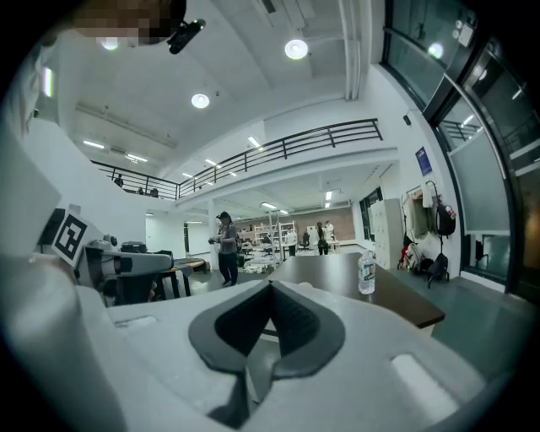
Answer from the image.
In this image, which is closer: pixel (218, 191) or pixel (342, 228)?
pixel (218, 191)
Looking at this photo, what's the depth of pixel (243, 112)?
3.74m
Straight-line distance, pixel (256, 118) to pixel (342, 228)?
6.38m
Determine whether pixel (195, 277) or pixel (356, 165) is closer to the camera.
pixel (356, 165)
